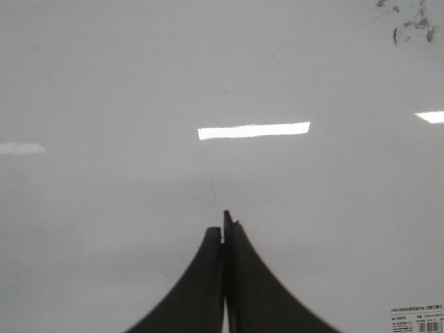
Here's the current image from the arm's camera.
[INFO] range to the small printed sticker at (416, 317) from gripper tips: 0.241 metres.
